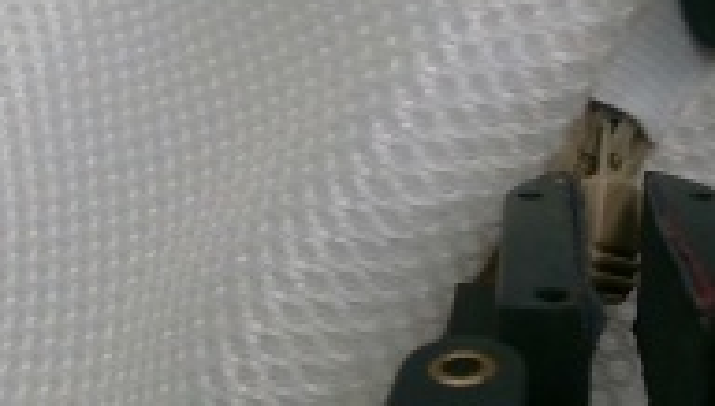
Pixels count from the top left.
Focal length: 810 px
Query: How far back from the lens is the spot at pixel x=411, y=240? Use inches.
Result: Estimated at 4.7 inches.
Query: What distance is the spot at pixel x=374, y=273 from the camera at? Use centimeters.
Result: Looks like 11.9 centimeters.
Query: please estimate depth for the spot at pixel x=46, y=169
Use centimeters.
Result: Somewhere near 19.3 centimeters.
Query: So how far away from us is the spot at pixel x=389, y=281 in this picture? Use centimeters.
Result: The camera is 11.9 centimeters from the spot at pixel x=389, y=281.
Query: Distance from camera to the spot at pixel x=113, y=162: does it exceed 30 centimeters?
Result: no
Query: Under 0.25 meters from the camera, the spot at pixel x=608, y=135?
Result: yes
